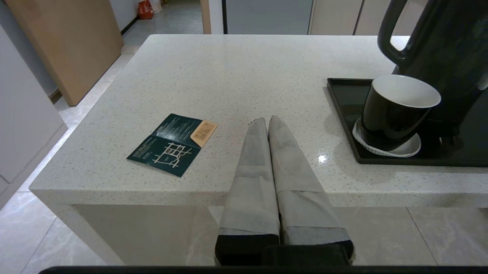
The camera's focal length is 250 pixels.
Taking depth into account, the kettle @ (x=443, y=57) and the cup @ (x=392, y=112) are 0.145 meters apart.
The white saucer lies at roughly 0.383 meters from the camera.
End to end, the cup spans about 0.120 meters.
